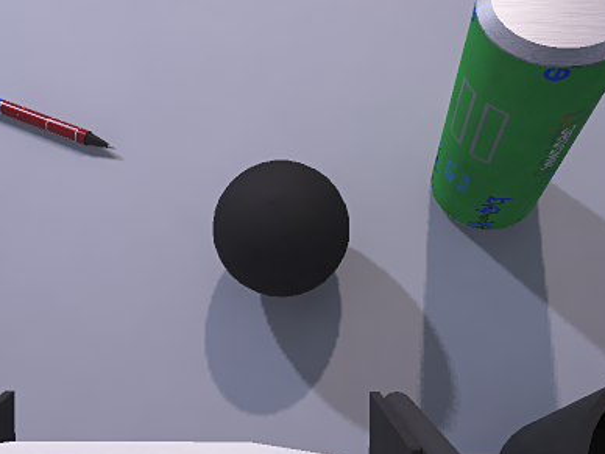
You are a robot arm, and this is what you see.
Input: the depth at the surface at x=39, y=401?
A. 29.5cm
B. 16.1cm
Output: A.
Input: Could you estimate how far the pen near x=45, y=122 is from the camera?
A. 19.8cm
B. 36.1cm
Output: B.
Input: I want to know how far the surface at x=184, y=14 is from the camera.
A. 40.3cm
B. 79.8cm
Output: A.
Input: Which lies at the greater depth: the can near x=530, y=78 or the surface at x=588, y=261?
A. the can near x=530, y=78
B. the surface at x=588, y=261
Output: B.
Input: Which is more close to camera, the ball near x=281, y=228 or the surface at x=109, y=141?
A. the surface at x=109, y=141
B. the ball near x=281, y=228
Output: B.
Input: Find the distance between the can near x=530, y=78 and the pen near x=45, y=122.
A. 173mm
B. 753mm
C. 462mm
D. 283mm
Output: D.
